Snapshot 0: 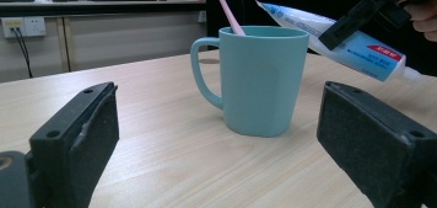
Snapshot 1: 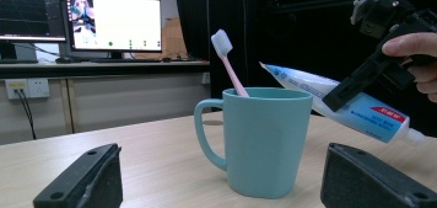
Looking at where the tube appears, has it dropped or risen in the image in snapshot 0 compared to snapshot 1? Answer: risen
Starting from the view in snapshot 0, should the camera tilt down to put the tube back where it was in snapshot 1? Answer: no
